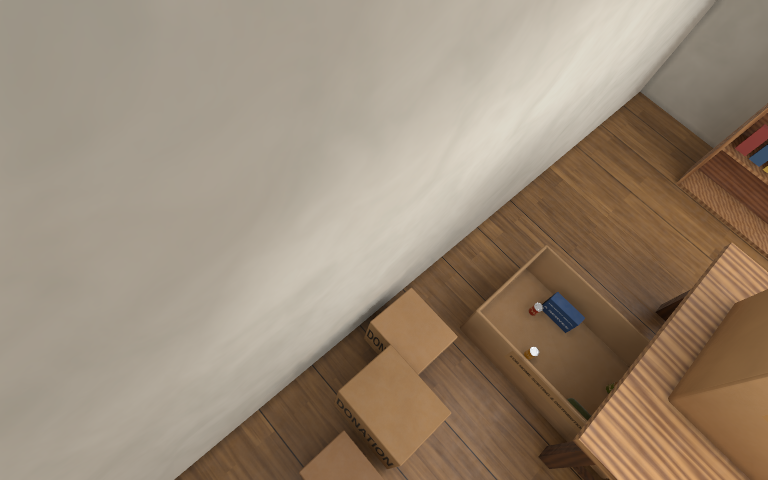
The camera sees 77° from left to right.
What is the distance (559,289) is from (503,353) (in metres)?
0.71

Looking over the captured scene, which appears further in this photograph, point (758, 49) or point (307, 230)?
point (758, 49)

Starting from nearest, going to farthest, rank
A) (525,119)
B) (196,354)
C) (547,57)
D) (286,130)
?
(286,130), (196,354), (547,57), (525,119)

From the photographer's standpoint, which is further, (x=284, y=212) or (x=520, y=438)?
(x=520, y=438)

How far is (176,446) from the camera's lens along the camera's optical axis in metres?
2.08

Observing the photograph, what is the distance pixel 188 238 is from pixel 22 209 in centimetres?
33.8

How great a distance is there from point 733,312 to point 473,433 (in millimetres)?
1586

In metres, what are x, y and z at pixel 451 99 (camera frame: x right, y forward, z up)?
(0.194, 1.385, 0.404)

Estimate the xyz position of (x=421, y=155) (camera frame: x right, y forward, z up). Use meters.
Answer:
(0.121, 1.555, 0.273)

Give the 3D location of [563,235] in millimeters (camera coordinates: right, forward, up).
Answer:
(1366, 3661, 34)

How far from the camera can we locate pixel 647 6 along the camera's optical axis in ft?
7.37

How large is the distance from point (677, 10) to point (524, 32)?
2.11 m

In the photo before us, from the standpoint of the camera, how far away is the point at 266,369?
2205 millimetres

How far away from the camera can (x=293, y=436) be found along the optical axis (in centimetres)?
274.0

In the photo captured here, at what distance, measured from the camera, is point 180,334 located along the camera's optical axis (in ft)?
4.12

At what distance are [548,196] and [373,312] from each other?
5.707 feet

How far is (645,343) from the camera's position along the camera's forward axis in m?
2.98

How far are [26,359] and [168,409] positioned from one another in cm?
85.5

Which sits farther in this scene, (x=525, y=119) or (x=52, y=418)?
(x=525, y=119)

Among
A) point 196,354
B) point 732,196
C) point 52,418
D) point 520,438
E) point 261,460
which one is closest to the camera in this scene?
point 52,418

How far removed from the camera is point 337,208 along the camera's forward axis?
138.2 centimetres

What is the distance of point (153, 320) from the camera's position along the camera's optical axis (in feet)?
3.60

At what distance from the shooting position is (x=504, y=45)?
1.37 m
